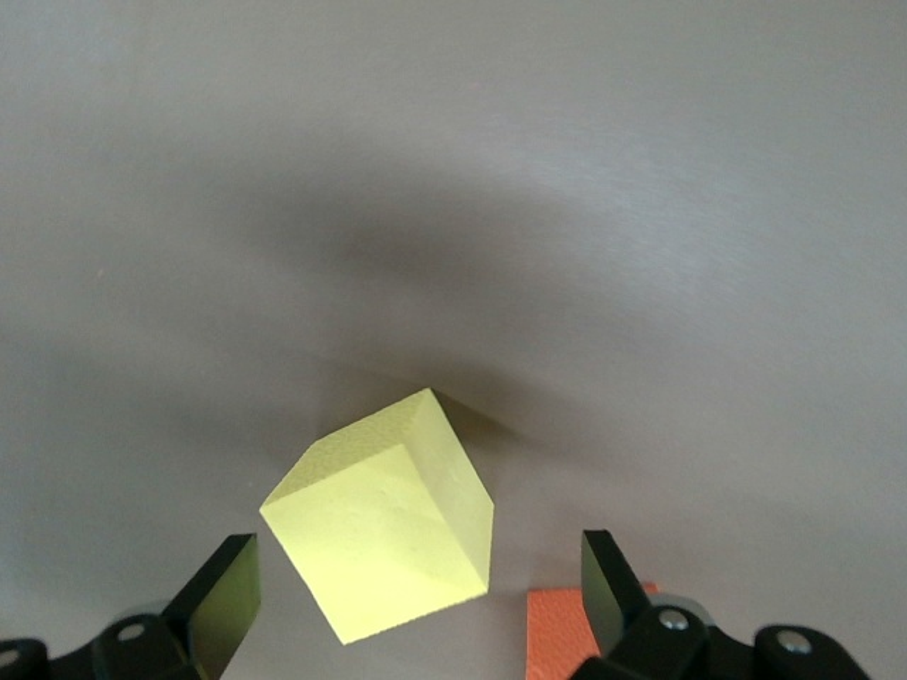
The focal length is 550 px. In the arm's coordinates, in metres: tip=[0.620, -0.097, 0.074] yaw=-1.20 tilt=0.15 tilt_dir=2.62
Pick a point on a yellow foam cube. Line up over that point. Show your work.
Yellow foam cube: at (383, 513)
Going straight down, the gripper lands at: (431, 507)
Error right in the image ~ -0.016 m
Error up in the image ~ -0.003 m
Image right, in the arm's axes = (cos(yaw), sin(yaw)) = (cos(-1.20), sin(-1.20)) = (0.362, -0.932)
Image up, in the arm's axes = (-sin(yaw), cos(yaw)) = (0.932, 0.362)
Move = error right * image right + error up * image up = -0.016 * (0.362, -0.932) + (-0.003) * (0.932, 0.362) = (-0.009, 0.014) m
Target = tip + move = (0.620, -0.097) + (-0.009, 0.014) = (0.611, -0.083) m
Length of the move = sqrt((-0.009)**2 + 0.014**2) = 0.017 m
Lined up already (within 0.02 m)? 0.017 < 0.02, so yes
